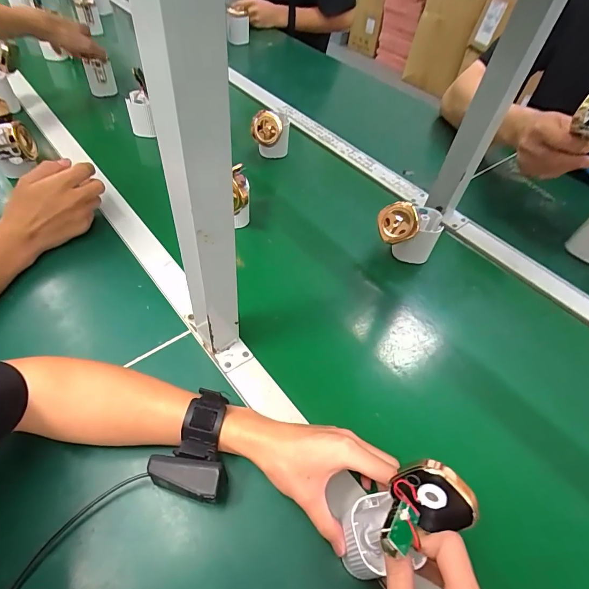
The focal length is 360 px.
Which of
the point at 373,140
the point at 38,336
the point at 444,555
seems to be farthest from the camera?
the point at 373,140

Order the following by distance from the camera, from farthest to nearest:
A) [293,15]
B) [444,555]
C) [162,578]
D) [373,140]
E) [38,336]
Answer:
[293,15]
[373,140]
[38,336]
[162,578]
[444,555]

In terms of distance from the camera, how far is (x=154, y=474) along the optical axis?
0.307 meters

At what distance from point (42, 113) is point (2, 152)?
0.881 feet

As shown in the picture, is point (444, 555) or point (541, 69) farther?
point (541, 69)

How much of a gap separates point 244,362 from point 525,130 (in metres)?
0.578

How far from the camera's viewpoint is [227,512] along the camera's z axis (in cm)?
32.3

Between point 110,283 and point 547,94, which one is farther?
point 547,94

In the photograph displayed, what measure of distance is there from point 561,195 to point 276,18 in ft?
3.339

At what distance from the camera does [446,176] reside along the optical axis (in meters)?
0.591

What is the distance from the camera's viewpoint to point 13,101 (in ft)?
2.501

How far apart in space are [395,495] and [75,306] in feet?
1.431

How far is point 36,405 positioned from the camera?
0.299 m

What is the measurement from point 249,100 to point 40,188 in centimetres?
56.8

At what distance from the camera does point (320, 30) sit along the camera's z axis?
1294 millimetres

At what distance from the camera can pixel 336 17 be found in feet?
3.991

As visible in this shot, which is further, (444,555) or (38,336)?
(38,336)

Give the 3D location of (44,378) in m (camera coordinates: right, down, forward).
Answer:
(-0.223, 0.075, 0.307)

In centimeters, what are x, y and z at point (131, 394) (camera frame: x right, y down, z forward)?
(-15.1, 9.2, 32.3)

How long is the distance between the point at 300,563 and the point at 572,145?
2.119 feet

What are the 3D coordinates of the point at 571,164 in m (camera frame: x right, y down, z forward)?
(0.393, -0.183, 0.557)

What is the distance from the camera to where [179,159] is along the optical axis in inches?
9.92

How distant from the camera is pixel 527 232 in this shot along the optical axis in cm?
68.9
